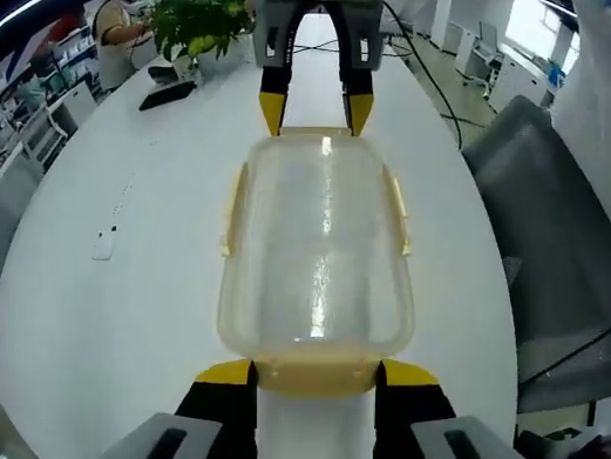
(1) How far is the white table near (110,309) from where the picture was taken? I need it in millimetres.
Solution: The depth is 245 millimetres.
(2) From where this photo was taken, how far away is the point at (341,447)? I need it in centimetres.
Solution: The depth is 16.5 centimetres.
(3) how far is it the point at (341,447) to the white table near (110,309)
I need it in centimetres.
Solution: Close to 32.5 centimetres.
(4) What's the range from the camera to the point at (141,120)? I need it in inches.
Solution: About 19.7 inches.
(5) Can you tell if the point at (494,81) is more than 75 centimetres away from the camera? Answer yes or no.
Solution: yes
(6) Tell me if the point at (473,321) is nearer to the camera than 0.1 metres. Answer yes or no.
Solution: no
